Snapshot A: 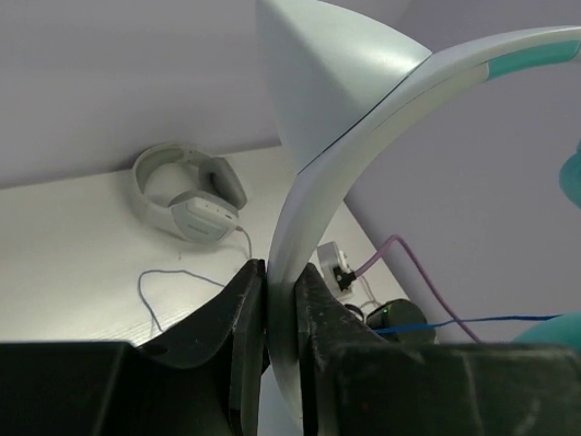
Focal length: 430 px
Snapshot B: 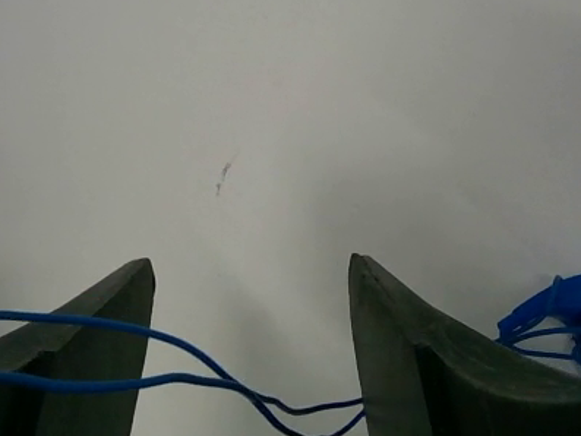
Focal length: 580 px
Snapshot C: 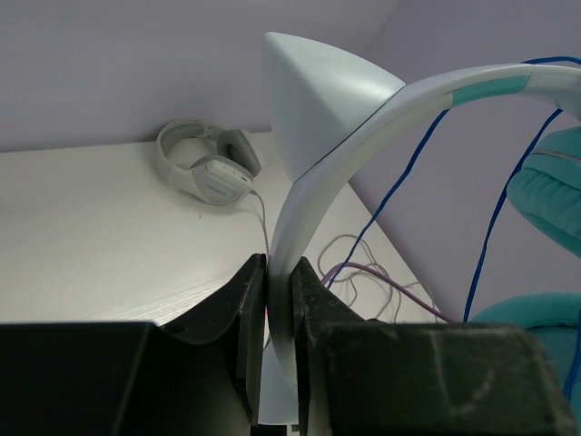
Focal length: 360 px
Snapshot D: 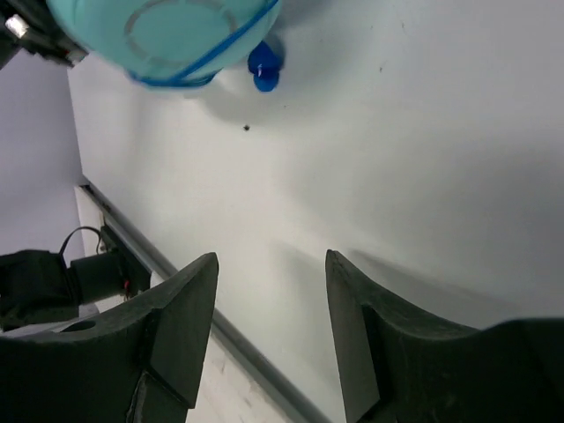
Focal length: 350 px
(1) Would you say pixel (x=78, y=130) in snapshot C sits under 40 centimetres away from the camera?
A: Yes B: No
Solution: B
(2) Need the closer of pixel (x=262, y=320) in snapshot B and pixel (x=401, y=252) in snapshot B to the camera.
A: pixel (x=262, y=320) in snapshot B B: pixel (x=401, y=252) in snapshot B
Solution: B
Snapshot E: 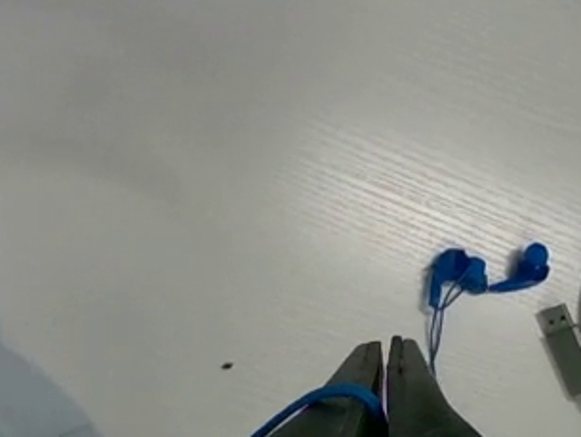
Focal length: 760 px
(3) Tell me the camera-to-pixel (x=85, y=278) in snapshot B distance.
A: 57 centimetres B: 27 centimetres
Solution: B
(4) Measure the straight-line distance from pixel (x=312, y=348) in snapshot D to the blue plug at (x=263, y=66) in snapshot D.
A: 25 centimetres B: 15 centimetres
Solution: B
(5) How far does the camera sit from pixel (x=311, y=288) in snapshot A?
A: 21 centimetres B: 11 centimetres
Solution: B
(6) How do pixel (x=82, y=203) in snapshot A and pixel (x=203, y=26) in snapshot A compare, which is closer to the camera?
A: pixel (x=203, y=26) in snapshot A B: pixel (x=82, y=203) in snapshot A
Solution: A
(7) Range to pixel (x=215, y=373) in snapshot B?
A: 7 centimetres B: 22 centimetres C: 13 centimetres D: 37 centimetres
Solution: B
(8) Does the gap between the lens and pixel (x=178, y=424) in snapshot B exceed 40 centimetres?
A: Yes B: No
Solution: B
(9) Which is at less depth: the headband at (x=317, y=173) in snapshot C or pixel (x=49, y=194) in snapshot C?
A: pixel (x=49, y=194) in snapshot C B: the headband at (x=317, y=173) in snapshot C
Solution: B
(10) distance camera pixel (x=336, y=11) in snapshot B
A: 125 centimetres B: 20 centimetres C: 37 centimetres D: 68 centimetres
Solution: B
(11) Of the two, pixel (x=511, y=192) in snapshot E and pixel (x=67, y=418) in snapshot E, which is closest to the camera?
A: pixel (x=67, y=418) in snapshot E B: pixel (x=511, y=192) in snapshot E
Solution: A
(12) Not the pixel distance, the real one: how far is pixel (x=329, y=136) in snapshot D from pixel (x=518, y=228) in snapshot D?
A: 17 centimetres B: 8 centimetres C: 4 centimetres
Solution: B
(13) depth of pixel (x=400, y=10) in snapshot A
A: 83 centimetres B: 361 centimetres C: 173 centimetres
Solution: A
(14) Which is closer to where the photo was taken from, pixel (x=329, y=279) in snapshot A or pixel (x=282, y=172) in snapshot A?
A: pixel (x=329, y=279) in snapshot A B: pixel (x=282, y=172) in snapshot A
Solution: A
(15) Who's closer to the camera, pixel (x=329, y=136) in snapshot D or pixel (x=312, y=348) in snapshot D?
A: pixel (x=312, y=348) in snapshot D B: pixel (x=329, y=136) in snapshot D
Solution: B
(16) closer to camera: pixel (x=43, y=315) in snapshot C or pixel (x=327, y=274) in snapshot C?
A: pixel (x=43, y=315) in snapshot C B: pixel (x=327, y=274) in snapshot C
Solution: A
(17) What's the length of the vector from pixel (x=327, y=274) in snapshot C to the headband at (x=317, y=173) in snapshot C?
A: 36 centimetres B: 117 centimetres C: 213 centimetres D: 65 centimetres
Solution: D
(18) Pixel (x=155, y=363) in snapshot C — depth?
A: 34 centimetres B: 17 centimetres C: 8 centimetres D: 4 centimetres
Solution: D
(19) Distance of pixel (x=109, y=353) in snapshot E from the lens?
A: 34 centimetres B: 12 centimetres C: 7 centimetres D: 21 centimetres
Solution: A
